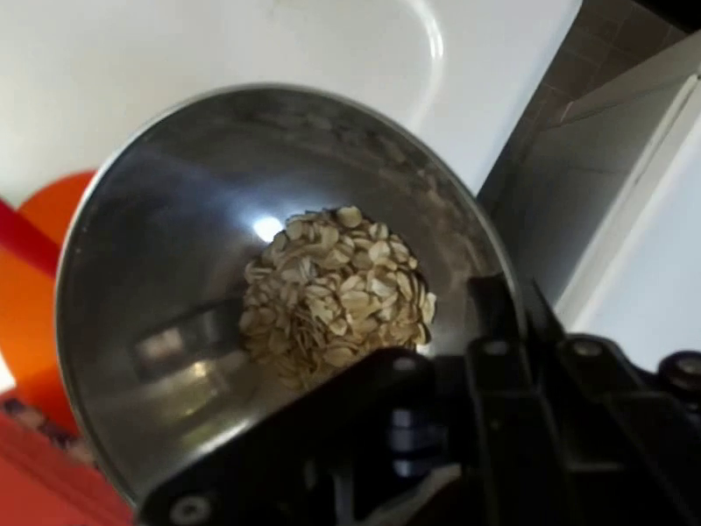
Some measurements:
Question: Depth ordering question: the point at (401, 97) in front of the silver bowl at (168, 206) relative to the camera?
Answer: No.

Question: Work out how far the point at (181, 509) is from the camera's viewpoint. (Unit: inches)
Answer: Around 3.4 in.

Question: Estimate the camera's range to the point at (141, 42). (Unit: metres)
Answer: Around 0.297 m.

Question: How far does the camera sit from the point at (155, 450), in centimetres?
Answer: Around 20.0 cm.

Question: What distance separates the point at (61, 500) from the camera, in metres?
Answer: Around 0.231 m.

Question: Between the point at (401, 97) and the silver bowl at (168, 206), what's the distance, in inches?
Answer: Around 4.9 in.

